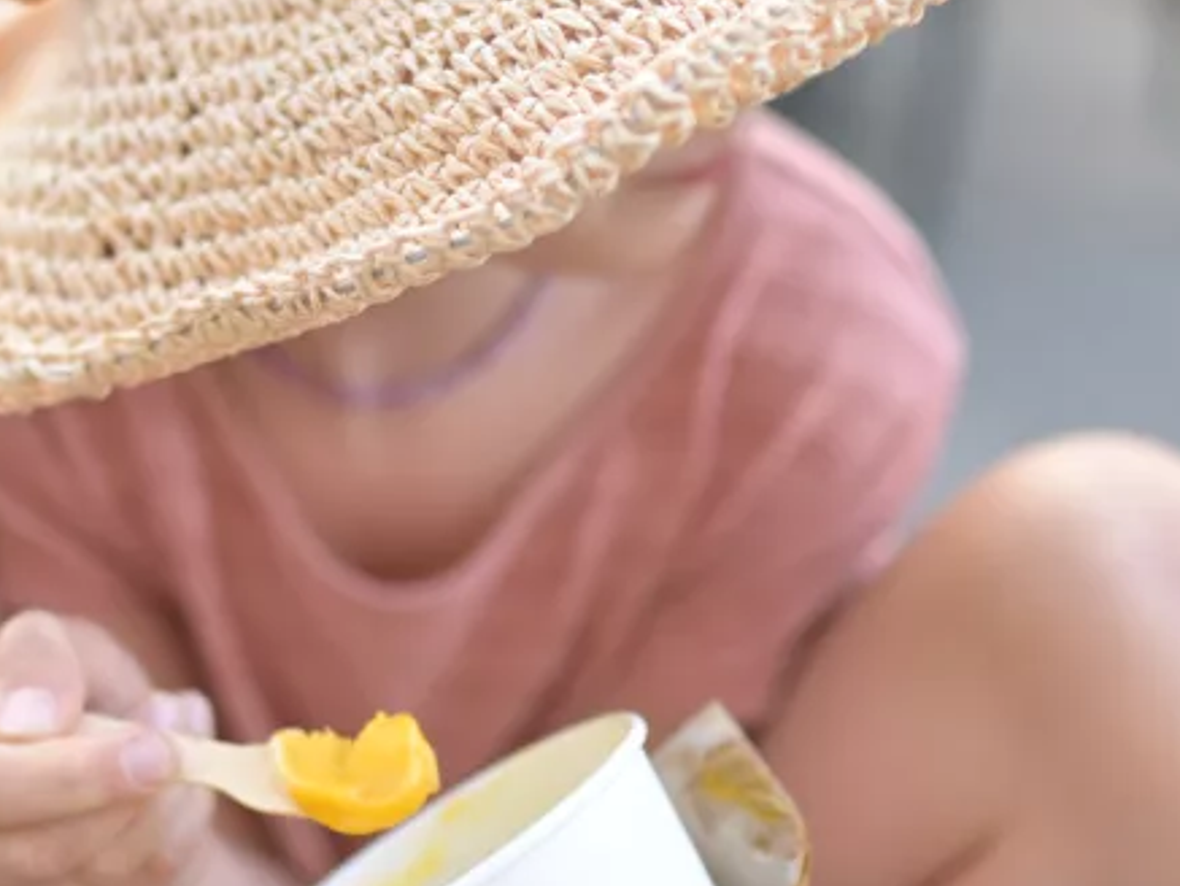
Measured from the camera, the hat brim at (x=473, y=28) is 59.9cm away.
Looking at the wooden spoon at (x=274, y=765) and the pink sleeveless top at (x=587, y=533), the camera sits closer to the wooden spoon.
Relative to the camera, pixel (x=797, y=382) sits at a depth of 72.4cm.
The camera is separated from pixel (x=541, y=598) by 72.4cm.
